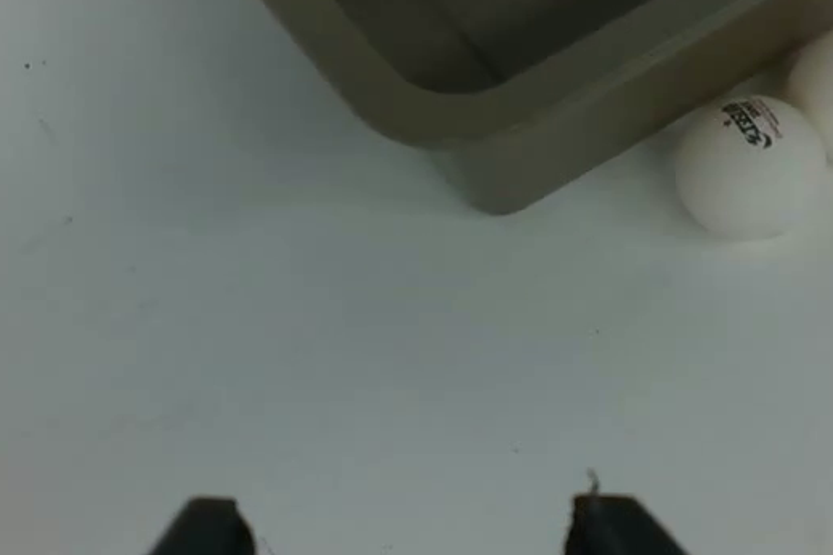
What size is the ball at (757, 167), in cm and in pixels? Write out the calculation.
Real span ≈ 3.9 cm
Opposite edges: (678, 183), (824, 154)
Span in the image = sqrt((824 - 678)^2 + (183 - 154)^2) = 149 px
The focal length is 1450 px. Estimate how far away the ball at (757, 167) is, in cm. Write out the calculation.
Depth = focal length * real span / span in the image = 1450 * 3.9 / 149 = 38.0 cm
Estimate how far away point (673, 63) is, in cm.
38.5
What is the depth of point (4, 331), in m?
0.436
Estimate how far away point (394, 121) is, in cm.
34.9
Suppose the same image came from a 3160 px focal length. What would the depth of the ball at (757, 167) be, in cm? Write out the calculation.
Depth = focal length * real span / span in the image = 3160 * 3.9 / 149 = 82.7 cm
